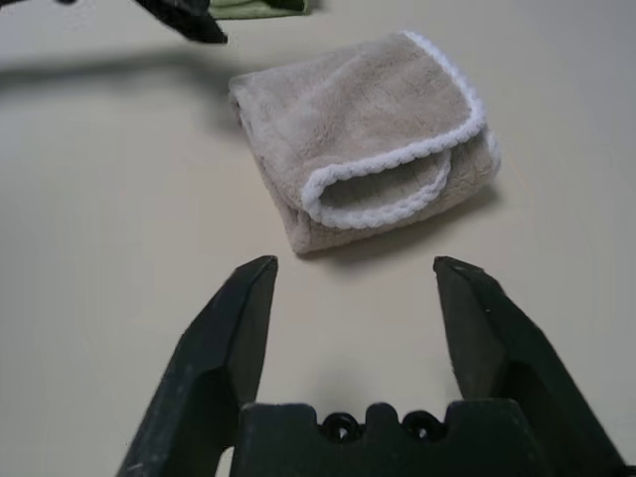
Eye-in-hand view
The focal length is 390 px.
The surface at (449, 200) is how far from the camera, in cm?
It's about 21.6cm away.
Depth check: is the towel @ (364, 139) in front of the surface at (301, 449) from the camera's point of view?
No
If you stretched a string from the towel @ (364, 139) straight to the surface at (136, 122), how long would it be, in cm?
The distance is about 18.6cm.
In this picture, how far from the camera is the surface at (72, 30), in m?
Around 0.405m.
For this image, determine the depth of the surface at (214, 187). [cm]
Maybe 25.1cm.
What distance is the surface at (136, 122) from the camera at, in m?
About 0.297m from the camera.
